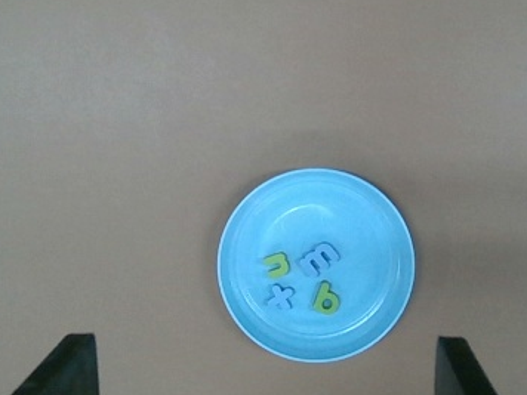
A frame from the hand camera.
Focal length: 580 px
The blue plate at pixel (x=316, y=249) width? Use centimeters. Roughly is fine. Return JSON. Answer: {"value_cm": 20}
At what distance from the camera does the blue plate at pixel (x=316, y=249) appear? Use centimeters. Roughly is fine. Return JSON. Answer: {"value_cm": 60}
